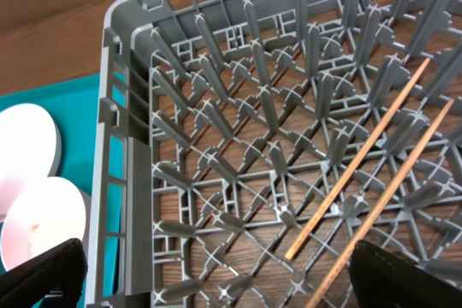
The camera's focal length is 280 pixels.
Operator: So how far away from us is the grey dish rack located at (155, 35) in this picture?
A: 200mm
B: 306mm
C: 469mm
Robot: B
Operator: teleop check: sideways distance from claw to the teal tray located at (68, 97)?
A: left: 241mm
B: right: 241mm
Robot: A
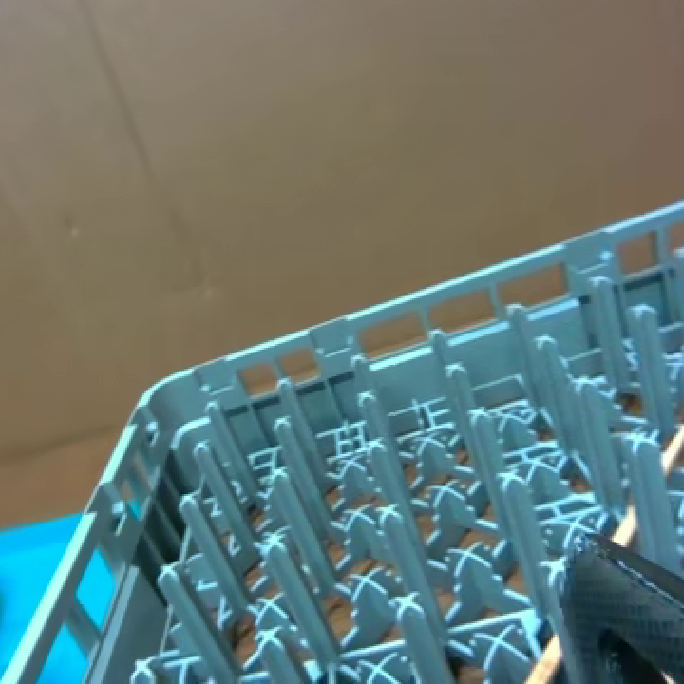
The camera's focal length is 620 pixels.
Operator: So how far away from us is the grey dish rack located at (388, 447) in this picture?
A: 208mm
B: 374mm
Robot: B
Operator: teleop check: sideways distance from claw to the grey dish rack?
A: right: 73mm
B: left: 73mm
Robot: A
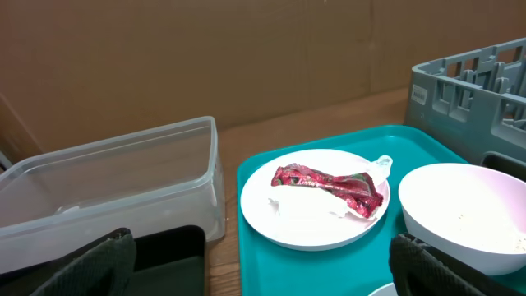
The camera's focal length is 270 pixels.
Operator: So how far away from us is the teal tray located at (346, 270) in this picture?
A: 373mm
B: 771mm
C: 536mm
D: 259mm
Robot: D
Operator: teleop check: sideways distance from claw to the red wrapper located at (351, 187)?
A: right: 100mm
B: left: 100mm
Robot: A
